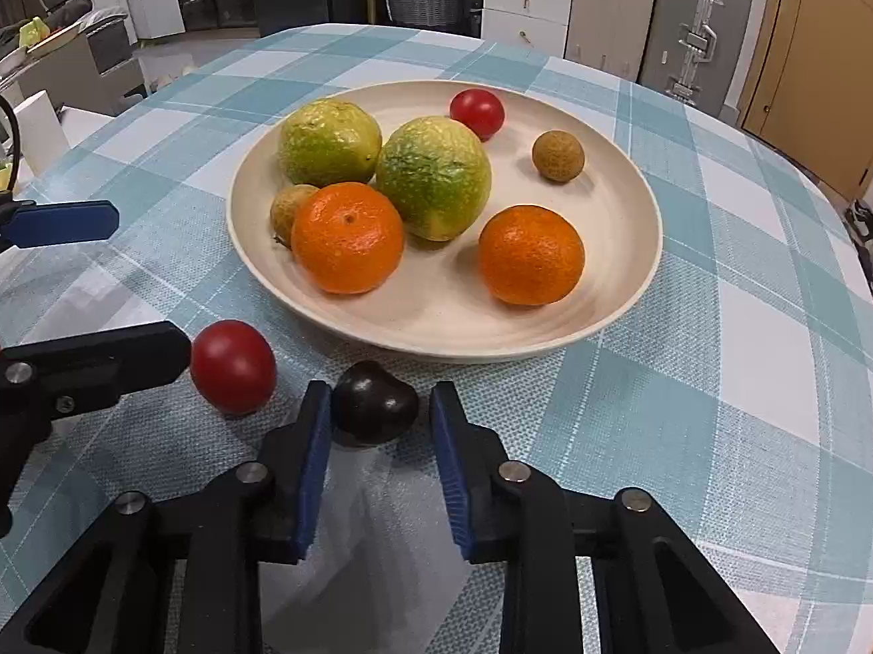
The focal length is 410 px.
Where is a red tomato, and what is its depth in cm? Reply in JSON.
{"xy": [232, 365], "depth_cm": 11.8}
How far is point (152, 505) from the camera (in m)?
0.07
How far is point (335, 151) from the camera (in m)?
0.17
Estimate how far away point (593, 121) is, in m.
0.27
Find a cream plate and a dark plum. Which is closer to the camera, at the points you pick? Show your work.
Cream plate: pixel (613, 196), depth ≈ 18.8 cm
Dark plum: pixel (373, 412), depth ≈ 11.7 cm
Compare the depths: 11.7 < 18.8
Closer: dark plum
